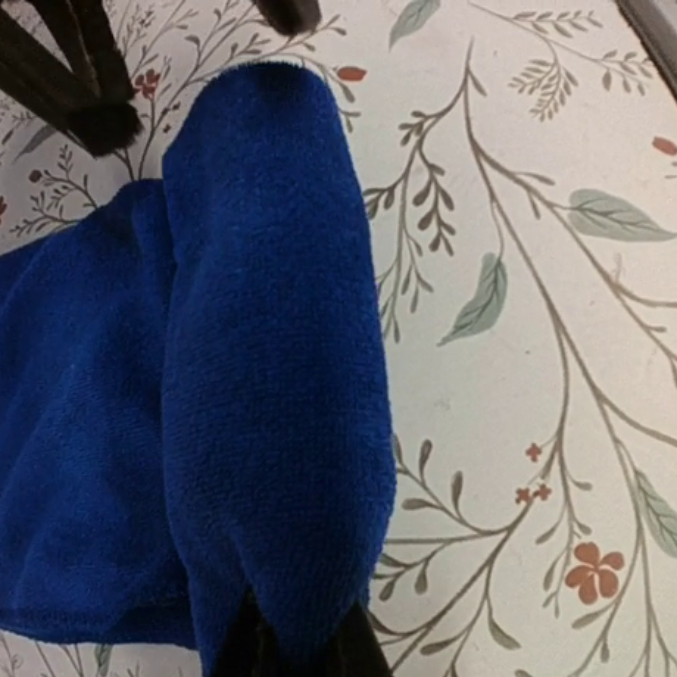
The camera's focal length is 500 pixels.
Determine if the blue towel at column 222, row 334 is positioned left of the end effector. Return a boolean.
true
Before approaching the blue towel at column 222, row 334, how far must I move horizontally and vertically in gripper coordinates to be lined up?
left by 0.6 in; up by 2.0 in
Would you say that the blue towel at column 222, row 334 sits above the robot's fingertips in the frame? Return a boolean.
true
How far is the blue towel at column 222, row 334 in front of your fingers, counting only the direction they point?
0.7 in
